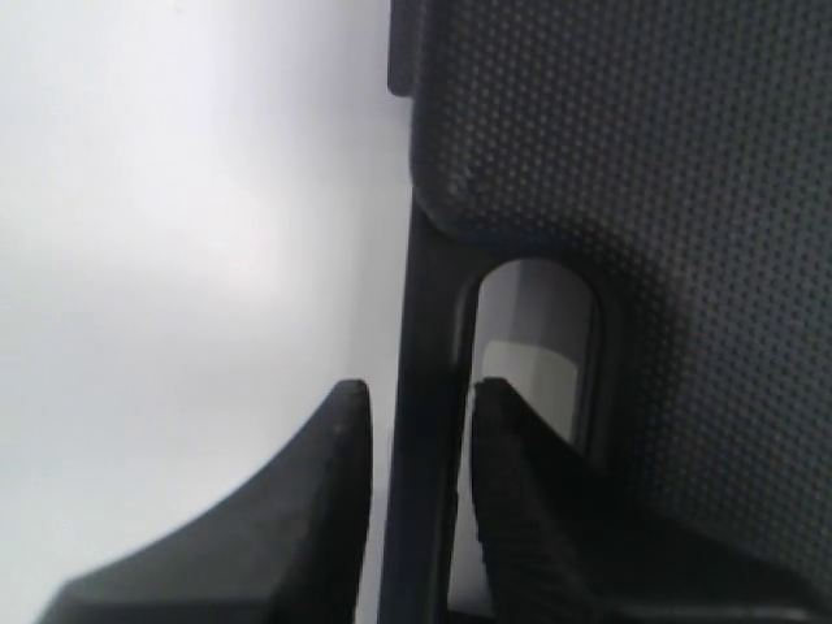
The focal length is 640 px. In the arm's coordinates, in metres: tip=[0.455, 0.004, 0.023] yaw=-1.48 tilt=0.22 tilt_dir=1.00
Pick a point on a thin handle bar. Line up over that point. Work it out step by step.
Thin handle bar: at (429, 299)
Going straight down, the gripper lands at: (427, 438)
Offset right in the image ≈ 0.001 m
Offset up in the image ≈ 0.028 m
Image right, in the arm's axes = (cos(yaw), sin(yaw)) = (cos(-1.48), sin(-1.48)) = (0.091, -0.996)
Image up, in the arm's axes = (-sin(yaw), cos(yaw)) = (0.996, 0.091)
Move = offset right · image right + offset up · image up = 0.001 · (0.091, -0.996) + 0.028 · (0.996, 0.091) = (0.028, 0.002) m
Goal = tip + move = (0.455, 0.004) + (0.028, 0.002) = (0.483, 0.006) m
Distance to move = √(0.028² + 0.002²) = 0.028 m
Lined up before moving (within 0.02 m)? 0.028 ≥ 0.02, so no
